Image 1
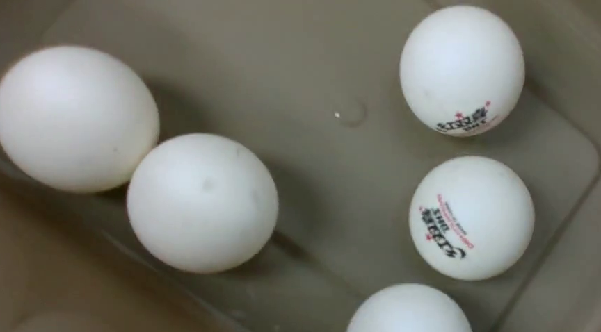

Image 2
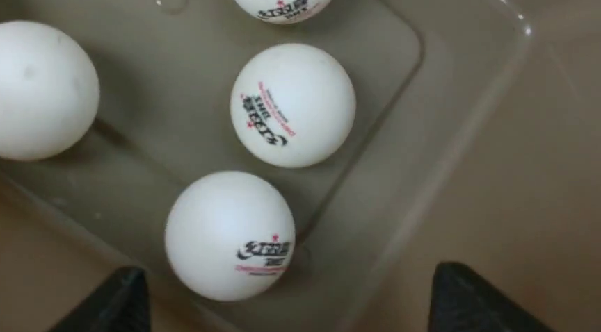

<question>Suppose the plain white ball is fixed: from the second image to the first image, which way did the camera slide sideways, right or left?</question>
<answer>Left</answer>
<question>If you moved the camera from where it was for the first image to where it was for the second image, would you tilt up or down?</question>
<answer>Down</answer>
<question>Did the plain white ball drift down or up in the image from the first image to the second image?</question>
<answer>Up</answer>
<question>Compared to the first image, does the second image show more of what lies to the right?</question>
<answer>Yes</answer>
